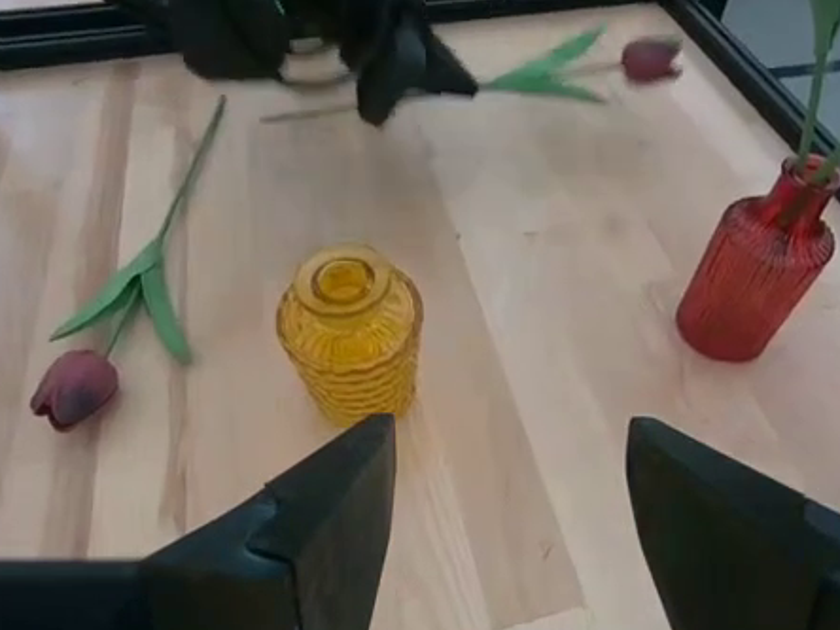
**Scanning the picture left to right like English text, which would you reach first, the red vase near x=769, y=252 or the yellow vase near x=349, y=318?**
The yellow vase.

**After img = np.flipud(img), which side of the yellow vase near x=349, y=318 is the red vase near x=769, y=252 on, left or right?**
Right.

